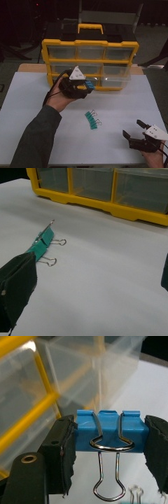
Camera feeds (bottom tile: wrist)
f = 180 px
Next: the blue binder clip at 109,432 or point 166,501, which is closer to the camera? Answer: The blue binder clip at 109,432.
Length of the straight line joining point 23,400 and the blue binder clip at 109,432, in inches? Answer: 6.4 inches.
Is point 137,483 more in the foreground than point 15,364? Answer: No.
